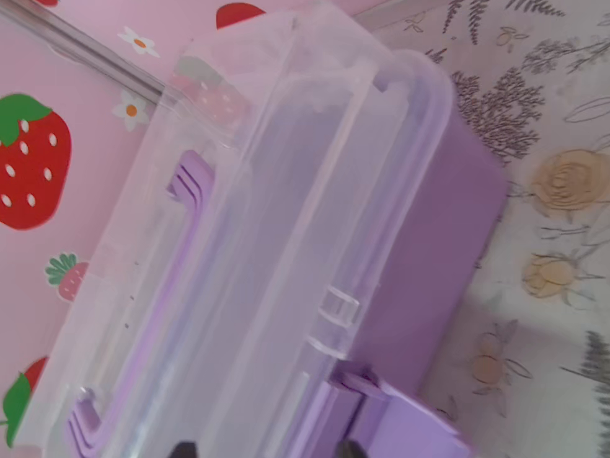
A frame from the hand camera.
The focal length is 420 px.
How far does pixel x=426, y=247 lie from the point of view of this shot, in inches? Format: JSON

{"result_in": 6.8}

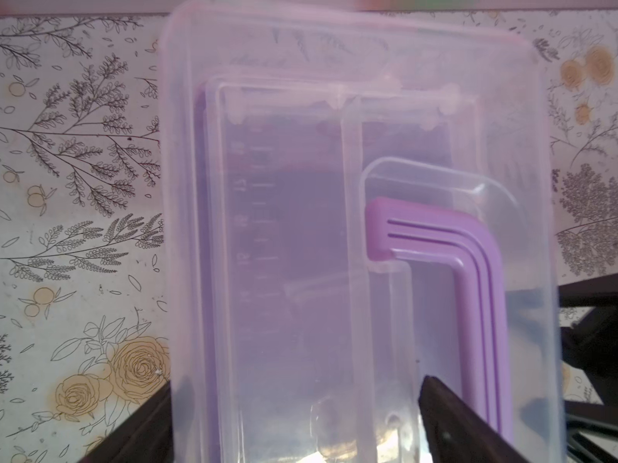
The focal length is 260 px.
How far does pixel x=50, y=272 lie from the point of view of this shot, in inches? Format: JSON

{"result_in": 6.8}

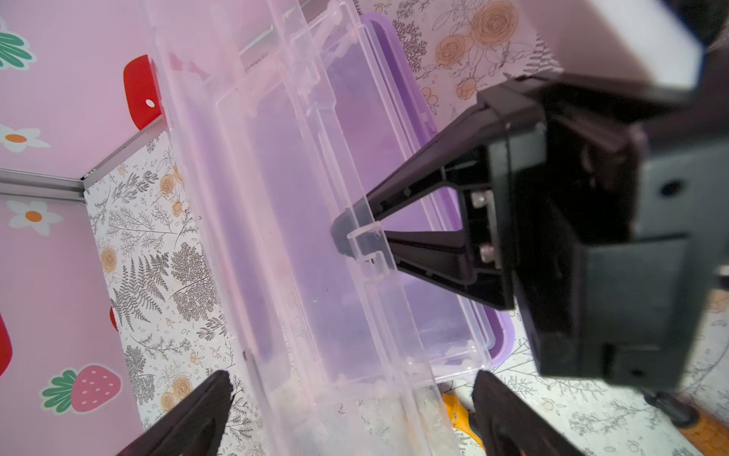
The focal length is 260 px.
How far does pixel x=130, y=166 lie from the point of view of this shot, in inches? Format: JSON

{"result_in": 16.0}

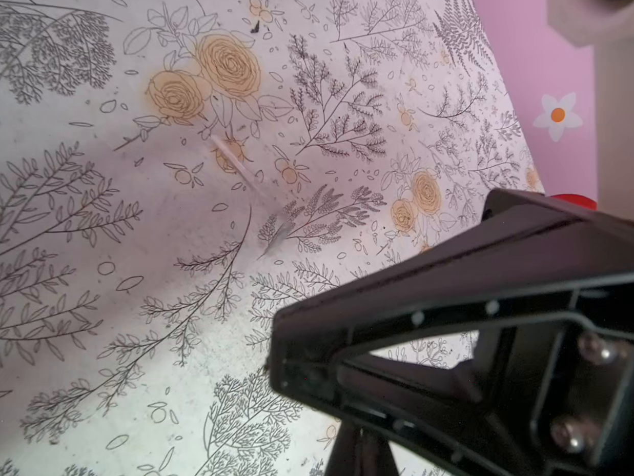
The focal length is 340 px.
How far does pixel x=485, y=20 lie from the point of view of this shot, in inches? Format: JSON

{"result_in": 18.9}

